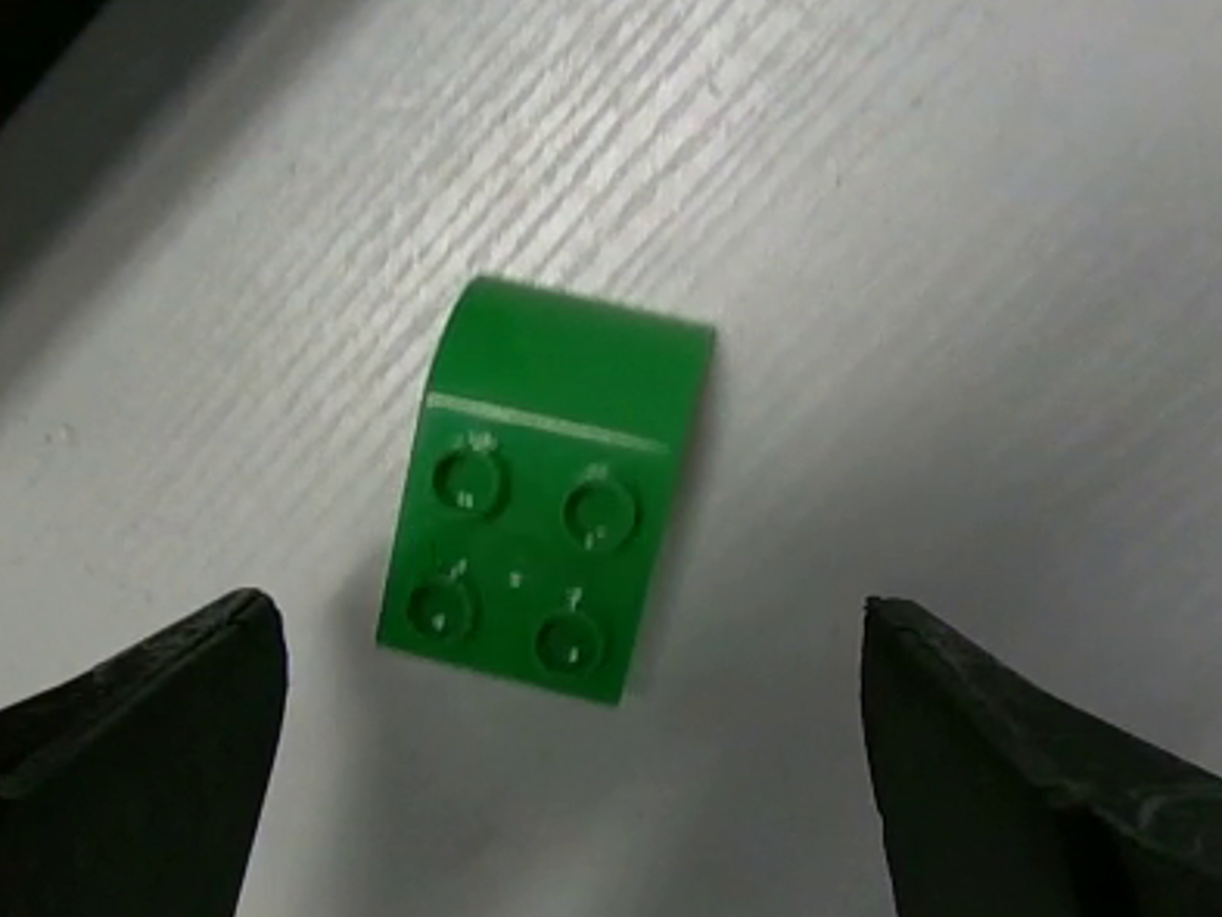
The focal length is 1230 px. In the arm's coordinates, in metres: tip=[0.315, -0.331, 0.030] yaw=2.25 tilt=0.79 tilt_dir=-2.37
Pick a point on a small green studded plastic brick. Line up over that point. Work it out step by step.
Small green studded plastic brick: pixel (551, 526)
Where the gripper would land: (567, 624)
Error right in the image ≈ -0.002 m
Error up in the image ≈ 0.012 m
Image right, in the arm's axes = (cos(yaw), sin(yaw)) = (cos(2.25), sin(2.25)) = (-0.628, 0.778)
Image up, in the arm's axes = (-sin(yaw), cos(yaw)) = (-0.778, -0.628)
Move = error right · image right + error up · image up = -0.002 · (-0.628, 0.778) + 0.012 · (-0.778, -0.628) = (-0.008, -0.009) m
New position = tip + move = (0.315, -0.331) + (-0.008, -0.009) = (0.307, -0.340) m
Distance to move = √((-0.008)² + (-0.009)²) = 0.012 m
Lined up before the move (within 0.02 m)? 0.012 < 0.02, so yes
